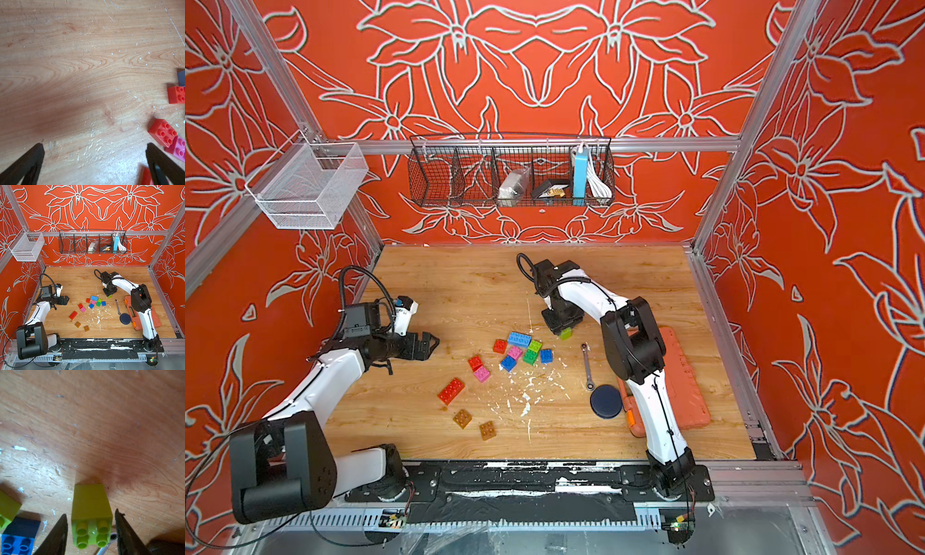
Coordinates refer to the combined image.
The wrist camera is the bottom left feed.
Prompt: How much distance separates the camera from the lime square studded plastic brick near x=92, y=510?
[A] 0.23 meters
[B] 0.14 meters
[C] 0.08 meters
[D] 0.05 meters
Response: C

Prompt: Which one, up or down in the camera frame, makes the tool point straight at the lime square studded plastic brick near x=92, y=510?
[A] down
[B] up
Response: B

